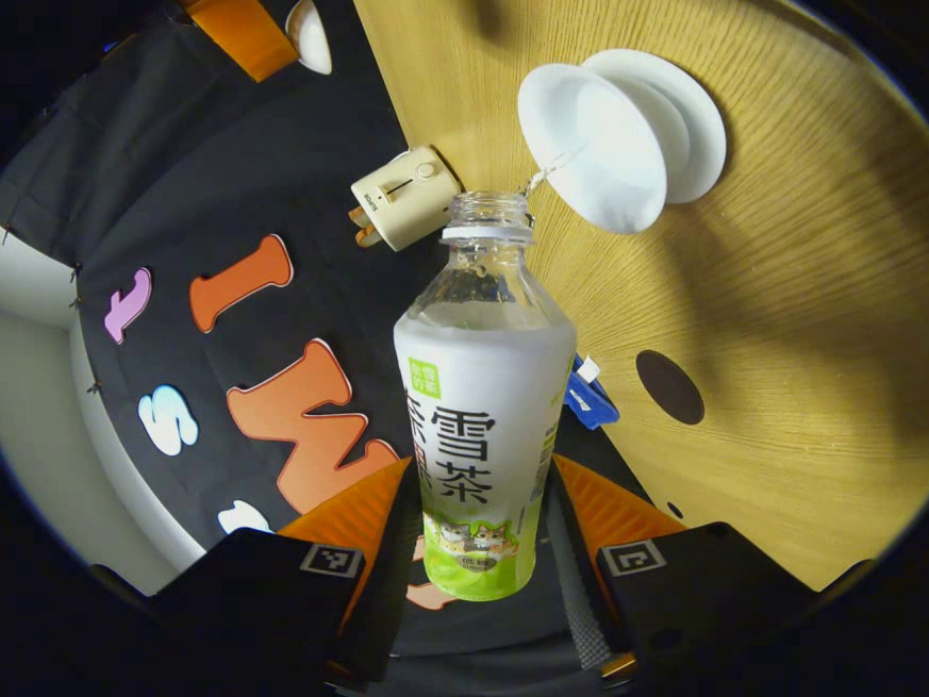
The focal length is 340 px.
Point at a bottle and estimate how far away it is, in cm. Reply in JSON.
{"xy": [483, 333], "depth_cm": 8.5}
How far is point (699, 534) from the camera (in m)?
0.062
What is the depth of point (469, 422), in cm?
8.9
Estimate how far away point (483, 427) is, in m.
0.089
